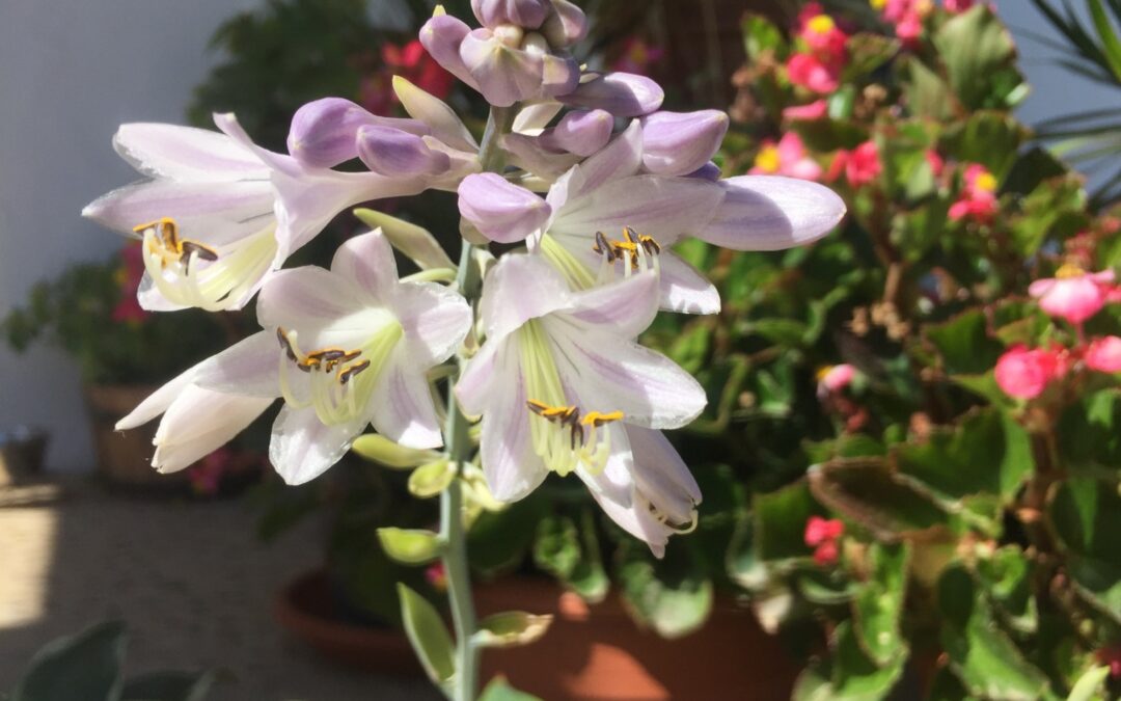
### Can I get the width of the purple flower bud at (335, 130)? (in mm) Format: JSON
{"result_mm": 14}

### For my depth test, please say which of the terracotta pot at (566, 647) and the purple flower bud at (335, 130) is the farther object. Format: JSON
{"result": "terracotta pot"}

